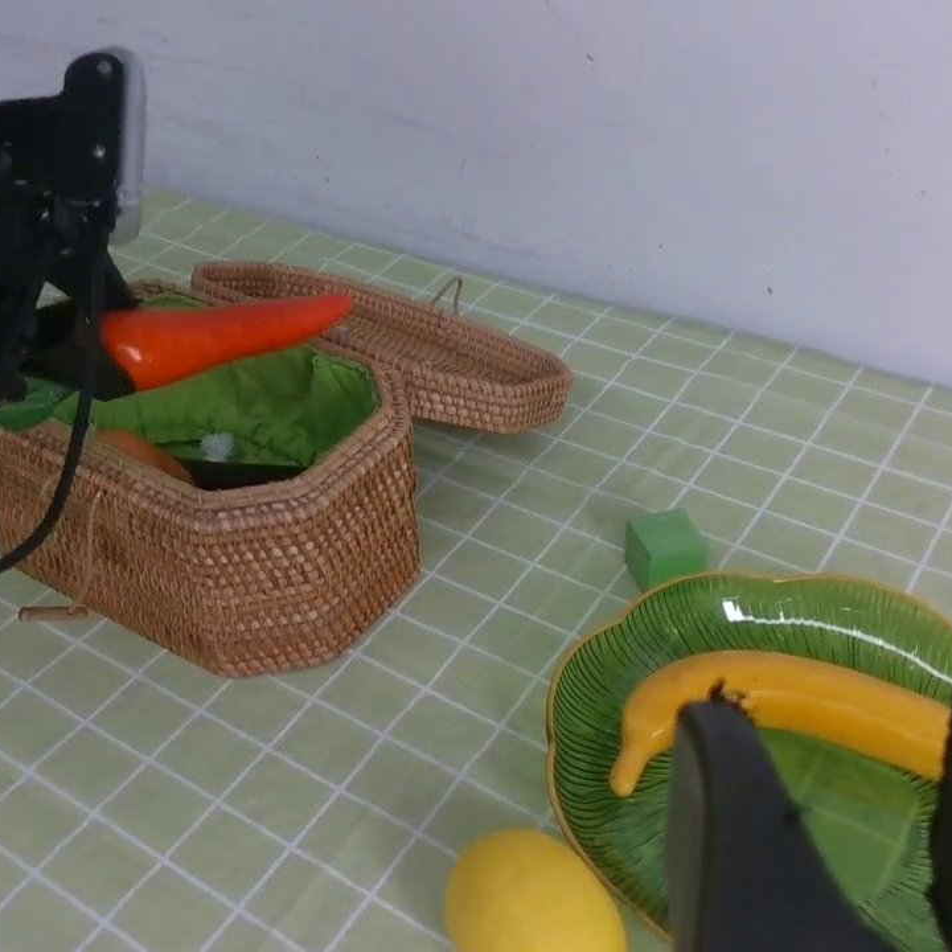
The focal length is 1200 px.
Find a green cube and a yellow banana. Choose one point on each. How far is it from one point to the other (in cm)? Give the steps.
Green cube: at (664, 540), depth: about 68.4 cm
Yellow banana: at (817, 698), depth: about 58.0 cm
Offset across the image: about 8.7 cm
Depth offset = 68.4 - 58.0 = 10.4 cm
Straight-line distance = sqrt(offset across the image^2 + depth offset^2) = sqrt(8.7^2 + 10.4^2) = 13.6 cm
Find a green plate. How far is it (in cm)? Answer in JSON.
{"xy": [846, 623], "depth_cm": 62.8}
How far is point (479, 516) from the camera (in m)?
0.765
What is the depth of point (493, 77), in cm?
88.4
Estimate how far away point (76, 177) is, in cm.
50.7
